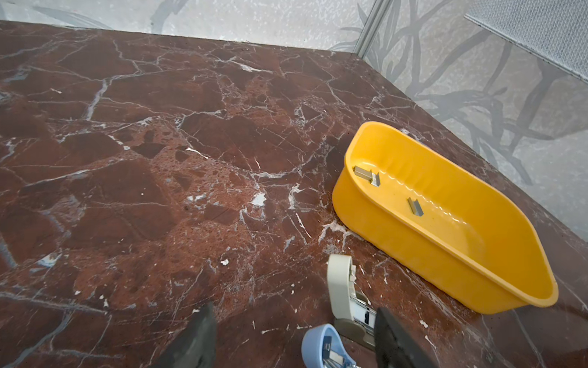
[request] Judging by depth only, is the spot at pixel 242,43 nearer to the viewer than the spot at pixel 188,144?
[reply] no
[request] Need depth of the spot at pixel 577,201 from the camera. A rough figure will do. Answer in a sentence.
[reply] That's 21 inches.
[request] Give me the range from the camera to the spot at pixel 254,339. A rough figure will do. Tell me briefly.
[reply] 8 inches or so.
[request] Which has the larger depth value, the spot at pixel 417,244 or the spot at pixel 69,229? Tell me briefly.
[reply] Farther: the spot at pixel 417,244
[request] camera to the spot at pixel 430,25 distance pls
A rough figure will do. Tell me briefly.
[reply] About 26 inches.
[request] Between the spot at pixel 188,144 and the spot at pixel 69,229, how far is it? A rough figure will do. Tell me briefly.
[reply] Around 5 inches.
